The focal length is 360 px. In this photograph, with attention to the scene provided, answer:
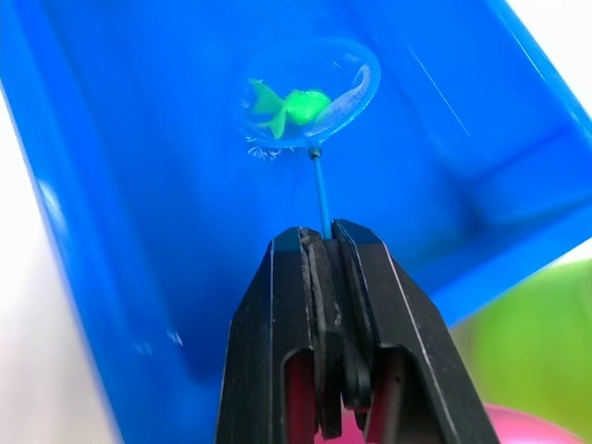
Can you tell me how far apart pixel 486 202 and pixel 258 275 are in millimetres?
154

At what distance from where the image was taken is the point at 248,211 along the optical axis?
0.164 meters

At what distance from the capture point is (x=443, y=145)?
7.52 inches

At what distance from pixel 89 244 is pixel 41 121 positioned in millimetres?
36

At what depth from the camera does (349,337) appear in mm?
62

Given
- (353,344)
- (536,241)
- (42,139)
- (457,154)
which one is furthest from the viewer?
(457,154)

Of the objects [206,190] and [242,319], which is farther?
[206,190]

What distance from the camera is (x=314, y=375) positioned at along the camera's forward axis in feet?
0.197

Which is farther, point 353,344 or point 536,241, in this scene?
point 536,241

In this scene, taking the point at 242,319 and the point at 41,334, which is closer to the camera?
the point at 242,319

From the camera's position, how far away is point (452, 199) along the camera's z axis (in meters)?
0.185

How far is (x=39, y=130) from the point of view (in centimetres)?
9.3

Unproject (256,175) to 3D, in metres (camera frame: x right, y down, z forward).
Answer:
(-0.018, -0.021, 0.171)

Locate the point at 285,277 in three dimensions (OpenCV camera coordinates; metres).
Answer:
(-0.002, 0.011, 0.067)

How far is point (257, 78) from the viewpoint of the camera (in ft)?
0.608

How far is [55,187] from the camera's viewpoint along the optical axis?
88 mm

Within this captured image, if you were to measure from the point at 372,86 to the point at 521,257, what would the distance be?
0.318ft

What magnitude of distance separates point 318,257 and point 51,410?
0.139 metres

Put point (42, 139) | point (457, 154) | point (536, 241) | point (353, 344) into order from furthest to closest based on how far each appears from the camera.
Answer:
point (457, 154)
point (536, 241)
point (42, 139)
point (353, 344)

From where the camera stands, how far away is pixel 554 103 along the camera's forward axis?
0.456 feet

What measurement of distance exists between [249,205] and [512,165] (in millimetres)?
123

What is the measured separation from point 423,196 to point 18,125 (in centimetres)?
16.4

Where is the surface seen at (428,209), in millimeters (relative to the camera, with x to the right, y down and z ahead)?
(67, -5, 182)
